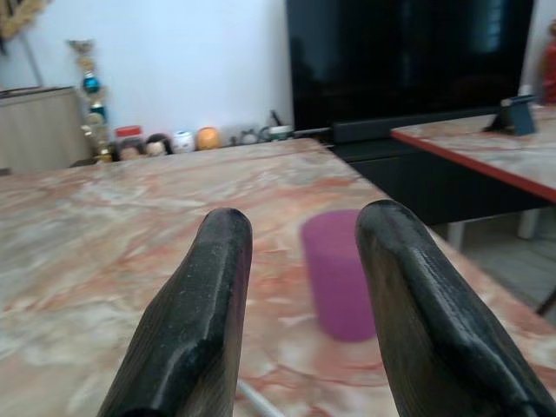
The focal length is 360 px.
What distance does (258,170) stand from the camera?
70.5 cm

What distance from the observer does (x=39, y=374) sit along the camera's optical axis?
0.266 metres

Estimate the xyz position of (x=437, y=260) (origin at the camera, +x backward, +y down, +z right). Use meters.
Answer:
(-0.071, 0.011, 0.031)

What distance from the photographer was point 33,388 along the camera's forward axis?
0.838 feet

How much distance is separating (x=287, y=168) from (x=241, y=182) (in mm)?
111

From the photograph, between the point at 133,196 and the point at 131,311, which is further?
the point at 133,196

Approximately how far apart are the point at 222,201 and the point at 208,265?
50.2cm

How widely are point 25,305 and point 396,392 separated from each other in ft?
1.297

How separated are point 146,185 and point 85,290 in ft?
1.130

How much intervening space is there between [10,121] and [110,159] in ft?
1.560

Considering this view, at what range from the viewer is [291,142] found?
910mm

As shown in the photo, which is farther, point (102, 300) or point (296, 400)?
point (102, 300)

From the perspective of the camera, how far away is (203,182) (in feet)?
2.171

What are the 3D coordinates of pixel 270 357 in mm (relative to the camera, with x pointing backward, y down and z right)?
(-263, 112, -9)

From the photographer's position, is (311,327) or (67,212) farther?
(67,212)

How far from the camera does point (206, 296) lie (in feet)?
0.205

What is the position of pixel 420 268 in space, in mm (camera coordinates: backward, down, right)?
(-69, 12, 27)

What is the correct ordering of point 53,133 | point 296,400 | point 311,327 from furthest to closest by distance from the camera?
point 53,133
point 311,327
point 296,400

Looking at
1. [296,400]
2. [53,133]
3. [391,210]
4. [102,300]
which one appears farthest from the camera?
[53,133]

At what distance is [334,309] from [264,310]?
8.0 centimetres

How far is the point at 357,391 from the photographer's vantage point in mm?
231

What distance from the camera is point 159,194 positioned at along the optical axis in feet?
2.047

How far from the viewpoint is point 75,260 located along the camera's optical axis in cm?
43.0
